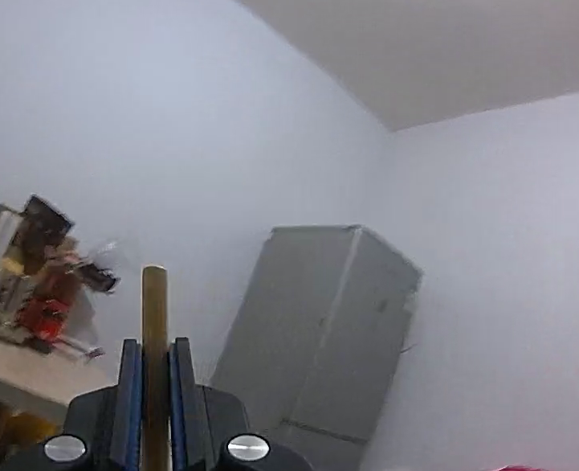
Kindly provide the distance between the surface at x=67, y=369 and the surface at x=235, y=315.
approximately 150.4 cm
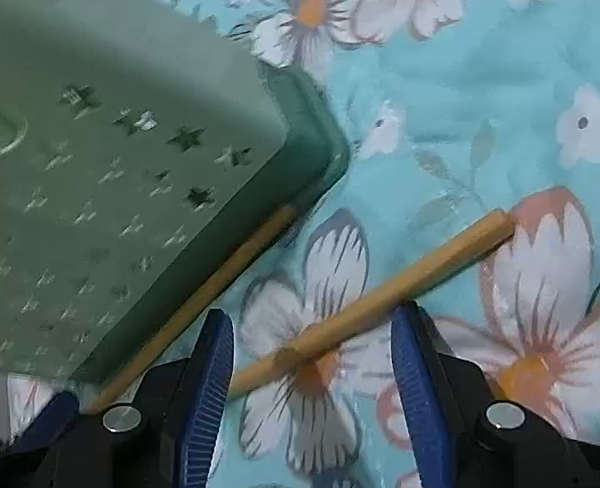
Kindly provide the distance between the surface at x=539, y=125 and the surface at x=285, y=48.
approximately 11.1 cm
